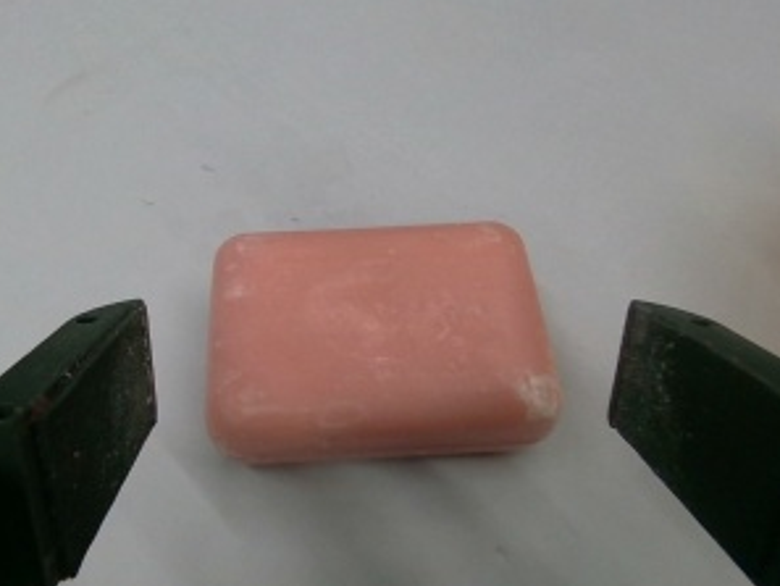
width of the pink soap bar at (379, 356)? about 0.073 m
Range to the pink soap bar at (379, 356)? about 0.123 m
